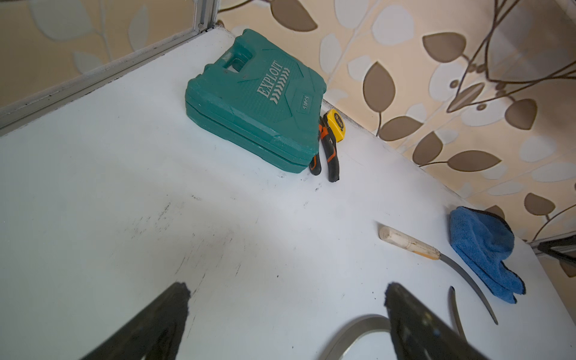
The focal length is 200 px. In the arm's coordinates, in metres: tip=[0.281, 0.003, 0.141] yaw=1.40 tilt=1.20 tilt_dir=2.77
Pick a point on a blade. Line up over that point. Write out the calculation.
Blade: pixel (445, 258)
Spot straight below the gripper: (220, 322)
Error right in the picture ≈ 0.415 m
Error up in the picture ≈ 0.117 m
Picture right, in the arm's axes = (cos(yaw), sin(yaw)) = (cos(1.40), sin(1.40)) = (0.170, 0.985)
Picture up, in the arm's axes = (-sin(yaw), cos(yaw)) = (-0.985, 0.170)
Move = error right × picture right + error up × picture up = 0.415 × (0.170, 0.985) + 0.117 × (-0.985, 0.170) = (-0.045, 0.429) m
Goal = tip + move = (0.281, 0.003) + (-0.045, 0.429) = (0.236, 0.432) m
Distance to move = √((-0.045)² + 0.429²) = 0.431 m
Lined up to begin with (within 0.02 m)? 0.431 ≥ 0.02, so no
